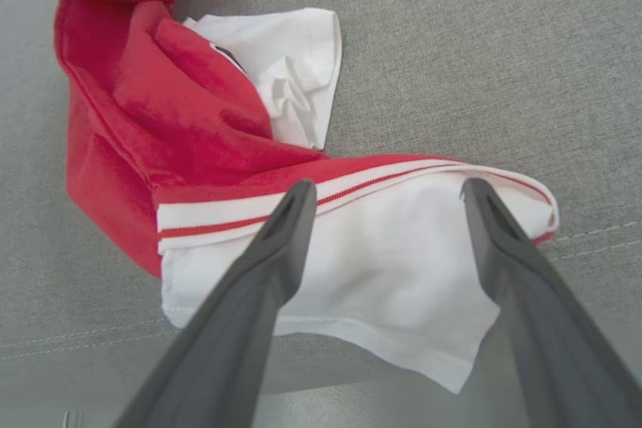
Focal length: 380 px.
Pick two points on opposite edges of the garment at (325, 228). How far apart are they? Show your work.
Physical size ≈ 23.0 cm
Edge pixels: (56, 24), (478, 345)
Apparent size = √((478 − 56)² + (345 − 24)²) = 530 px
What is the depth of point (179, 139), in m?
0.15
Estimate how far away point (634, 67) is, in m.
0.15
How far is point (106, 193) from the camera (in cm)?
14.5
